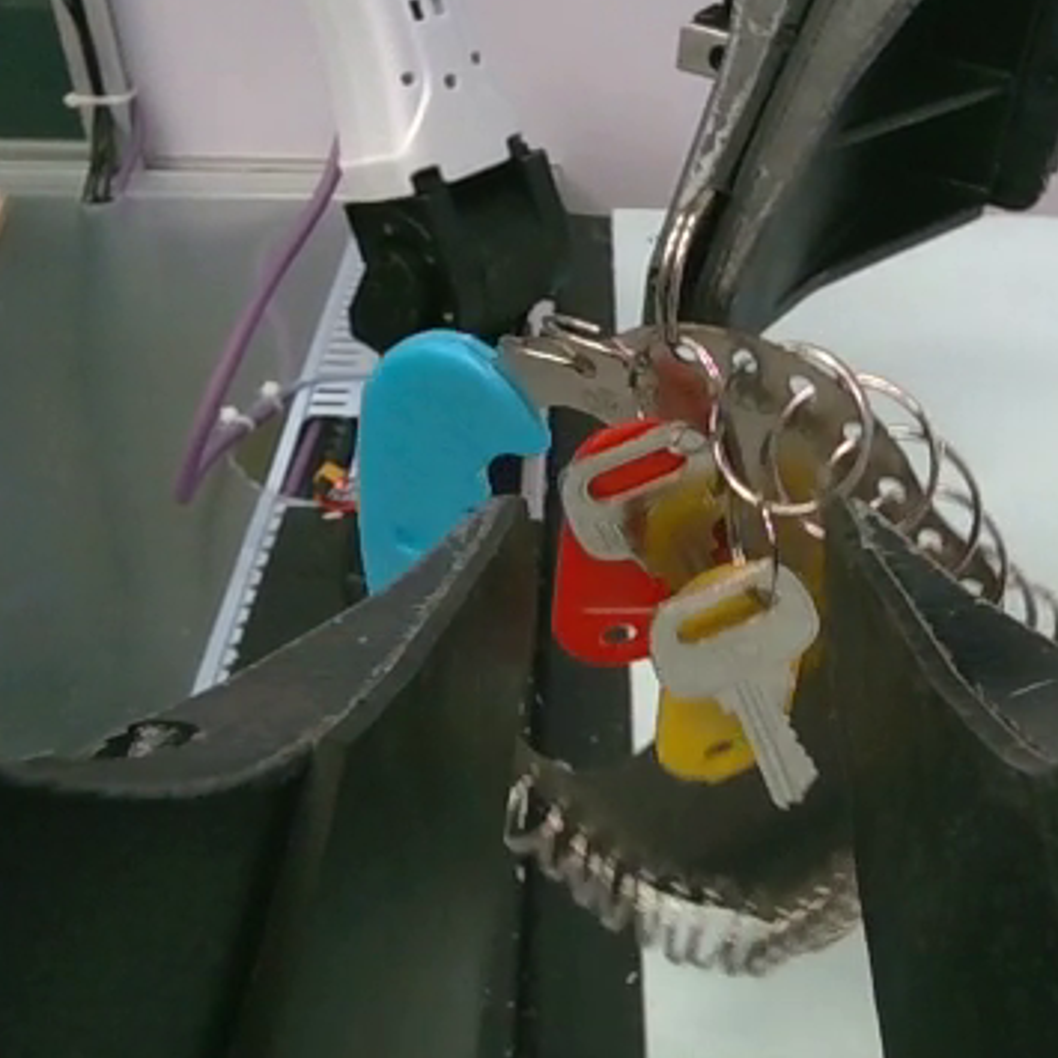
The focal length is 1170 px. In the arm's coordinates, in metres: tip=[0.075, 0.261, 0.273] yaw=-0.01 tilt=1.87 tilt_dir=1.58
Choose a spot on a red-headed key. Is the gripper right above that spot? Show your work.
Red-headed key: pixel (606, 537)
Where the gripper would land: (670, 571)
Gap right in the image ≈ -0.009 m
Gap up in the image ≈ 0.004 m
Image right, in the arm's axes = (cos(yaw), sin(yaw)) = (cos(-0.01), sin(-0.01)) = (1.000, -0.010)
Image up, in the arm's axes = (-sin(yaw), cos(yaw)) = (0.010, 1.000)
Move = gap right · image right + gap up · image up = -0.009 · (1.000, -0.010) + 0.004 · (0.010, 1.000) = (-0.009, 0.004) m
Target = tip + move = (0.075, 0.261) + (-0.009, 0.004) = (0.066, 0.265) m
Distance to move = √((-0.009)² + 0.004²) = 0.010 m
Lined up (within 0.02 m)? 0.010 < 0.02, so yes
